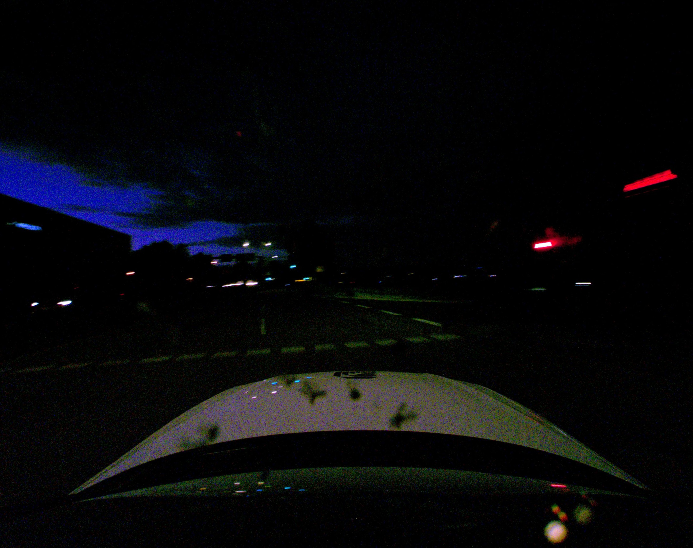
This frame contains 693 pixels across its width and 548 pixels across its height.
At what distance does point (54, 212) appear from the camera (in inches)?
1839

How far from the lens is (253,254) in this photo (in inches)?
2225

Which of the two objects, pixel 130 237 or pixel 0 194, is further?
pixel 130 237

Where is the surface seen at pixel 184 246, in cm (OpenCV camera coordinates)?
(-4367, -661, 6778)

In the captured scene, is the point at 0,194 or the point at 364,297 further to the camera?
the point at 0,194

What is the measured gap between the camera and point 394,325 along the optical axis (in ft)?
24.9

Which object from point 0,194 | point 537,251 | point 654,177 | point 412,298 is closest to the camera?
point 654,177

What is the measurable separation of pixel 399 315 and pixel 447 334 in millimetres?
3427

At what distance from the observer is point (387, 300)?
52.8ft

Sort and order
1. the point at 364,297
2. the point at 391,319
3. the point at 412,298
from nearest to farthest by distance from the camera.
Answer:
the point at 391,319 → the point at 412,298 → the point at 364,297

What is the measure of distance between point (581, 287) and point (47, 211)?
73488mm

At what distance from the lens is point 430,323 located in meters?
7.65

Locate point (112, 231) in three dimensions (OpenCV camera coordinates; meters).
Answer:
(-57.62, -9.87, 62.69)

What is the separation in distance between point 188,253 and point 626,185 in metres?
79.4

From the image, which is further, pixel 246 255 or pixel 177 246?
pixel 177 246

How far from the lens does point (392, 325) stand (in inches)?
302

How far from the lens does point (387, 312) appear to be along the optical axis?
1074 centimetres

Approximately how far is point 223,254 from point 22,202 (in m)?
29.3

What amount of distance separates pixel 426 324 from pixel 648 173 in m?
5.28

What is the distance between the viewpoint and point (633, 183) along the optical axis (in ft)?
13.7

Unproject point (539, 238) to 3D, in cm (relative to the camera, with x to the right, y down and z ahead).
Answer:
(899, -161, 1239)

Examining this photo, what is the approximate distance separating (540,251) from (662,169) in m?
9.24

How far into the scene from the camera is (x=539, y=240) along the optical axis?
12350 millimetres
